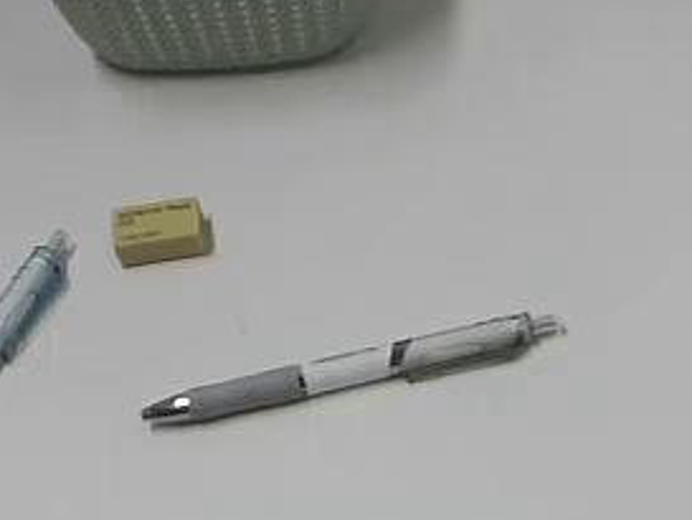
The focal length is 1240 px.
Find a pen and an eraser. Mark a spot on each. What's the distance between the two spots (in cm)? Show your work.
Pen: pixel (1, 336), depth ≈ 43.5 cm
Eraser: pixel (163, 229), depth ≈ 46.2 cm
Gap across the image ≈ 6.3 cm
Depth gap = 46.2 - 43.5 = 2.7 cm
Distance = sqrt(gap across the image^2 + depth gap^2) = sqrt(6.3^2 + 2.7^2) = 6.9 cm
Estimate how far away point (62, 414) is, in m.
0.42
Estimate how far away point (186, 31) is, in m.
0.51
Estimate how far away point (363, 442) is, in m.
0.41
